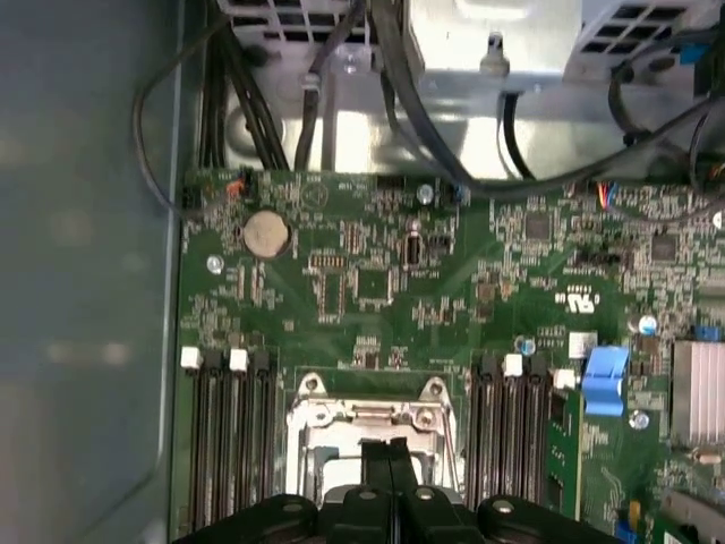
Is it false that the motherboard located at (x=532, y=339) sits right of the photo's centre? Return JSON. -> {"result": "no"}
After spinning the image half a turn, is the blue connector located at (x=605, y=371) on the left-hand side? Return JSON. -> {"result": "yes"}
